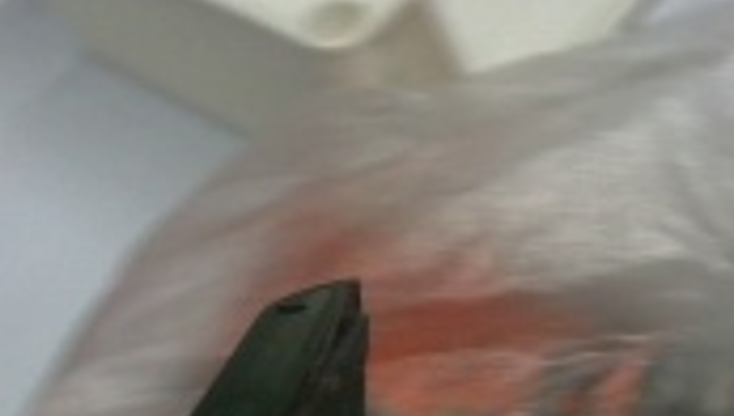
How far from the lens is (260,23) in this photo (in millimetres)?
253

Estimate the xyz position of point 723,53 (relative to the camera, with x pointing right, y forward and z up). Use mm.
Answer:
(121, 309, 53)

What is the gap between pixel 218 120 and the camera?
345 mm

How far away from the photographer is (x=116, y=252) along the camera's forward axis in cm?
32.2

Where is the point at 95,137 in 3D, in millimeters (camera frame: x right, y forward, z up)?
(-98, 360, 24)

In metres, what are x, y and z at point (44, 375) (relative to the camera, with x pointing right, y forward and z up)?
(-0.099, 0.297, -0.053)

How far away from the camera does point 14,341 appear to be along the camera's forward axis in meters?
0.309

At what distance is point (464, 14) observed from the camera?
359mm

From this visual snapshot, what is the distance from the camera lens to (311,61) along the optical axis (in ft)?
0.821

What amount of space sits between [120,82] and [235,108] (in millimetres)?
73

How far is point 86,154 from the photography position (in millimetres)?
354

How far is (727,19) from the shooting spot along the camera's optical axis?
1.055 feet

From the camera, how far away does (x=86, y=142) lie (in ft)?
1.176
